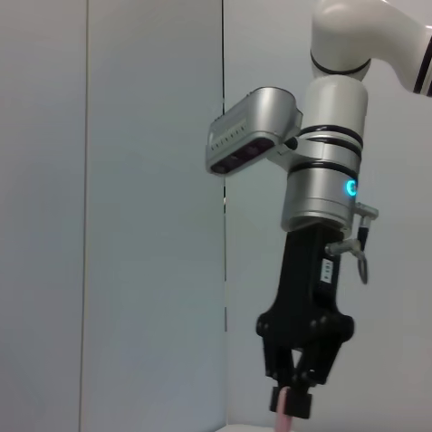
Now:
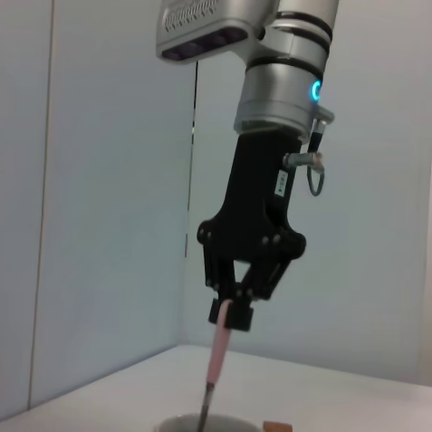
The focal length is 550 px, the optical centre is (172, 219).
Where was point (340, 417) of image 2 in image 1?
out of view
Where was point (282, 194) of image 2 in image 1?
[328, 280]
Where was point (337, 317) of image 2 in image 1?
[396, 392]
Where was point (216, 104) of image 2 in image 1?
[253, 182]
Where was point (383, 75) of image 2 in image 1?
[416, 145]
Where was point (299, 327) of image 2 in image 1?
[357, 405]
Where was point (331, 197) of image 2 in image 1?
[377, 268]
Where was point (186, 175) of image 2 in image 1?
[228, 253]
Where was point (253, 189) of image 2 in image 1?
[297, 278]
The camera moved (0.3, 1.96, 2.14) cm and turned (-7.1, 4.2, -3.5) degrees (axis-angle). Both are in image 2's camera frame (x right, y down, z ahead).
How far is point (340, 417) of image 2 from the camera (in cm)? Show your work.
Match in image 1: out of view, so can't triangulate
Depth ≈ 67.7 cm
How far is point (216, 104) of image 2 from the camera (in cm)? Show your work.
Match in image 1: (253, 182)
Lens distortion: small
Without the rotation = (253, 182) rotated by (7.1, -4.2, 3.5) degrees = (217, 117)
Disparity in y = 117 - 104 = 13 px
Pixels from centre = 117 - 219 = -102 px
Depth = (focal length · move down - pixels from centre · move ahead) / disparity = (550 · 1.96 - (-102) · 2.14) / 13 = (1078 - (-218.28)) / 13 = 1296.28 / 13 = 99.7 cm
